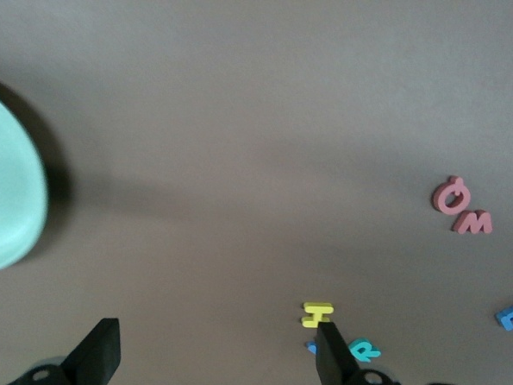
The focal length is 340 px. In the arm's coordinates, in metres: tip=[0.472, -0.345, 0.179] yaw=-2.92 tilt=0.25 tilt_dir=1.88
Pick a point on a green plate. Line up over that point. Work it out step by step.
Green plate: at (4, 189)
Going straight down, the gripper lands at: (224, 211)
Gap right in the image ~ -0.212 m
Gap up in the image ~ 0.030 m
Image right, in the arm's axes = (cos(yaw), sin(yaw)) = (cos(-2.92), sin(-2.92)) = (-0.976, -0.220)
Image up, in the arm's axes = (-sin(yaw), cos(yaw)) = (0.220, -0.976)
Move = gap right * image right + gap up * image up = -0.212 * (-0.976, -0.220) + 0.030 * (0.220, -0.976) = (0.214, 0.017) m
Goal = tip + move = (0.472, -0.345) + (0.214, 0.017) = (0.686, -0.328) m
Distance to move = sqrt(0.214**2 + 0.017**2) = 0.215 m
Lined up to begin with (within 0.02 m)? 0.215 >= 0.02, so no
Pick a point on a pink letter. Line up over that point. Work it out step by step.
Pink letter: at (472, 220)
Going straight down, the gripper lands at: (224, 211)
Gap right in the image ~ 0.251 m
Gap up in the image ~ -0.013 m
Image right, in the arm's axes = (cos(yaw), sin(yaw)) = (cos(-2.92), sin(-2.92)) = (-0.976, -0.220)
Image up, in the arm's axes = (-sin(yaw), cos(yaw)) = (0.220, -0.976)
Move = gap right * image right + gap up * image up = 0.251 * (-0.976, -0.220) + (-0.013) * (0.220, -0.976) = (-0.248, -0.043) m
Goal = tip + move = (0.472, -0.345) + (-0.248, -0.043) = (0.224, -0.388) m
Distance to move = sqrt((-0.248)**2 + (-0.043)**2) = 0.252 m
Lined up to begin with (within 0.02 m)? 0.252 >= 0.02, so no
